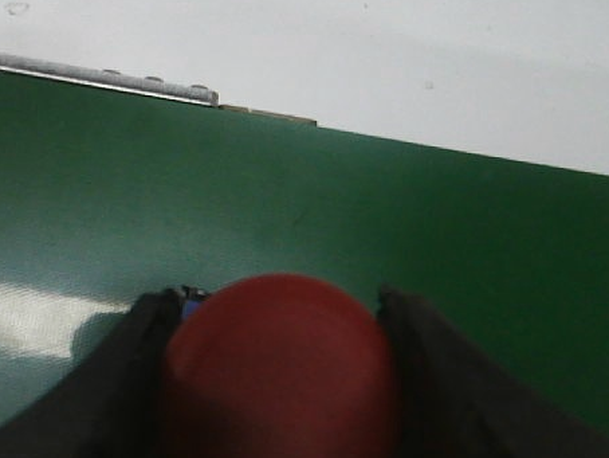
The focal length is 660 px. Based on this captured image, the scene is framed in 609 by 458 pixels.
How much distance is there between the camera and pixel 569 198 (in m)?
0.224

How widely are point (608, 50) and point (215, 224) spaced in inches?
8.86

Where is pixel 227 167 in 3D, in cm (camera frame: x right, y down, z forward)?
(-2.4, -1.9, 20.2)

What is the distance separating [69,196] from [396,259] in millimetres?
102

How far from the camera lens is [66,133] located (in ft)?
0.636

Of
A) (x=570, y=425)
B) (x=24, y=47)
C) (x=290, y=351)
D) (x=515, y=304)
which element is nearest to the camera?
(x=570, y=425)

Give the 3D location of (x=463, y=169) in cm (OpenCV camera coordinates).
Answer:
(5.2, -1.9, 21.8)

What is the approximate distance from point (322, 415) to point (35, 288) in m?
0.118

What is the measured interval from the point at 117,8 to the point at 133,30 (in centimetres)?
1.2

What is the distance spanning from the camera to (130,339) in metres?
0.101

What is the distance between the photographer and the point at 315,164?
0.208 metres

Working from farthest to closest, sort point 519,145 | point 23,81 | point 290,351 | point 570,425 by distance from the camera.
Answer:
1. point 519,145
2. point 23,81
3. point 290,351
4. point 570,425

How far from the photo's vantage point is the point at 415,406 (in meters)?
0.103

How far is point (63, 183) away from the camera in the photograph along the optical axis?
0.192 meters

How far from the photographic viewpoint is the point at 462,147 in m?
0.295

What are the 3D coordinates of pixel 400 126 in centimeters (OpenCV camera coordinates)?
(4.2, -4.5, 29.1)

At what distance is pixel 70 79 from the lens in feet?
0.642

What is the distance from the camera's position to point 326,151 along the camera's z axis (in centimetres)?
21.0

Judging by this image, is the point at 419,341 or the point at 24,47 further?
the point at 24,47

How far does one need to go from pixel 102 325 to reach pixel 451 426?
126 millimetres

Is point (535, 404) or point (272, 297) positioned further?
point (272, 297)

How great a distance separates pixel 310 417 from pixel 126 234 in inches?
4.37

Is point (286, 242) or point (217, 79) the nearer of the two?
point (286, 242)
